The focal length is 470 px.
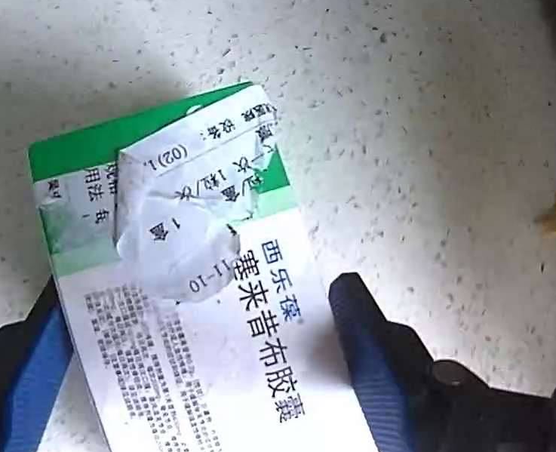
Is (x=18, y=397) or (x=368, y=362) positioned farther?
(x=368, y=362)

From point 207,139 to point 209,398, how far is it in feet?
0.195

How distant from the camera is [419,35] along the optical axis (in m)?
0.163

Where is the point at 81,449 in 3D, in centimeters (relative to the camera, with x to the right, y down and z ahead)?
(-5.6, 7.1, 11.9)

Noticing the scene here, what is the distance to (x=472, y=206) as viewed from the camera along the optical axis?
0.501 feet

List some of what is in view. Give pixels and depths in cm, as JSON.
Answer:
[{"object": "box", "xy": [198, 312], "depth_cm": 9.9}]

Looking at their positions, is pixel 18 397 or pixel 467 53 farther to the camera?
pixel 467 53

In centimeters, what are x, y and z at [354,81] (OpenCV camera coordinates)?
(2.8, -5.0, 15.4)

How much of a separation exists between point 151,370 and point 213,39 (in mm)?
111

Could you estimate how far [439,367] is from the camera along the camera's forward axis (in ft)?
0.275

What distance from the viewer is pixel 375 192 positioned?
148 mm

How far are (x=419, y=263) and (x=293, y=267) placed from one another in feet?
0.195

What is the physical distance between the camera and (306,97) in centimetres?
15.0

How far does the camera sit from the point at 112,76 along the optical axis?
0.465 ft

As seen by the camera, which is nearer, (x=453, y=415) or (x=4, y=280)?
(x=453, y=415)

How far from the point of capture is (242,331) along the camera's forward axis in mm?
100

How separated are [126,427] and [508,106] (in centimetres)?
17.0

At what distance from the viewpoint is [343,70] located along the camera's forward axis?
0.507 ft
